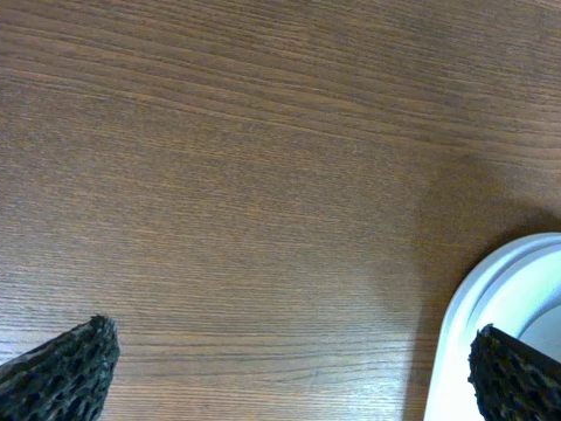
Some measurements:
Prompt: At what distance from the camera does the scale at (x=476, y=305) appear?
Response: approx. 23.6 cm

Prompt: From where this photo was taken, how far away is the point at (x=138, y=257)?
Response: approx. 23.8 cm

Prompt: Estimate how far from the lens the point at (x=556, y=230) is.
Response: approx. 26.7 cm

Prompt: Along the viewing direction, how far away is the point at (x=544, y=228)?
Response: approx. 26.6 cm

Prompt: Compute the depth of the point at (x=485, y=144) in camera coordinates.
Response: approx. 25.1 cm

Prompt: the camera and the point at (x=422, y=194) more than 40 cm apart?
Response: no

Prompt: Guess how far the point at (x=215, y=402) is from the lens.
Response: approx. 25.8 cm

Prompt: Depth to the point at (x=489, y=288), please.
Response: approx. 23.3 cm

